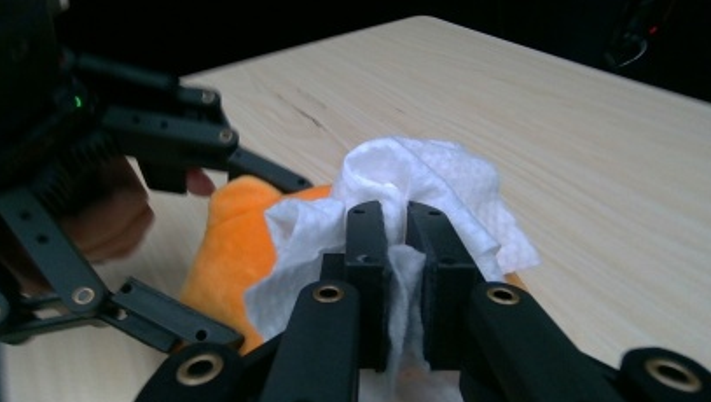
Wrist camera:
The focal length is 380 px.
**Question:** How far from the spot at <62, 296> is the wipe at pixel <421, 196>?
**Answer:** 0.108 metres

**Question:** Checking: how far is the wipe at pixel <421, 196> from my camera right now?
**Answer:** 0.107 metres

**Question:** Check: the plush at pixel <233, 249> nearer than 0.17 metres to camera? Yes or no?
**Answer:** yes

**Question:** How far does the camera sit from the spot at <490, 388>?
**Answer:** 0.063 metres

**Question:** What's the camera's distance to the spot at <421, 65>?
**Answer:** 0.479 metres

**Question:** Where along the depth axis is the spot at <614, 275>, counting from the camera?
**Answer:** 0.233 metres

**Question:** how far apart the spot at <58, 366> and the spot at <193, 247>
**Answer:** 0.093 metres

